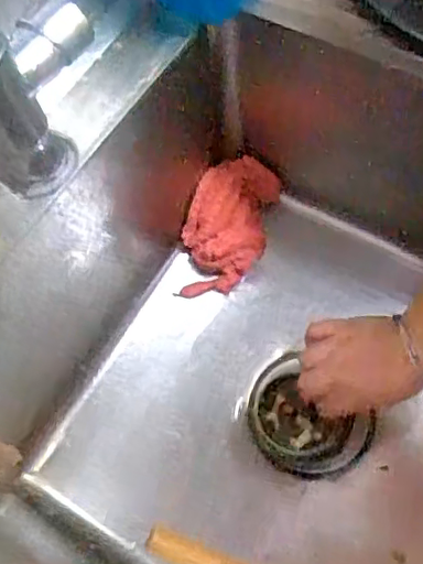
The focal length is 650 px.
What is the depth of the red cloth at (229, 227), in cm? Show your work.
Edges: (244, 155), (204, 293)
Actual span ≈ 14.9 cm
Span in the image = √((244 − 204)² + (293 − 155)²) = 144 px
Distance = focal length × actual span / span in the image = 650 × 14.9 / 144 = 67.3 cm
